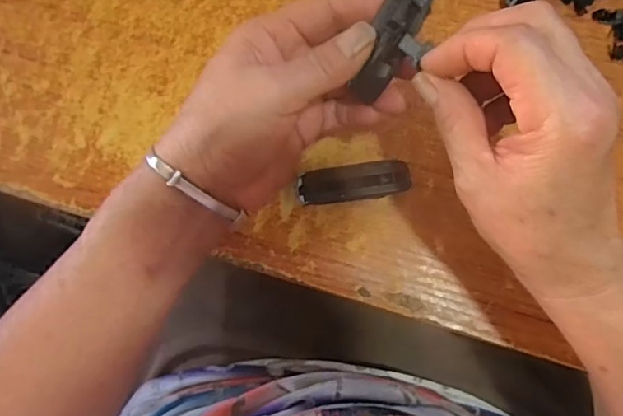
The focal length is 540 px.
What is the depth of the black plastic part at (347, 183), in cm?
35.3
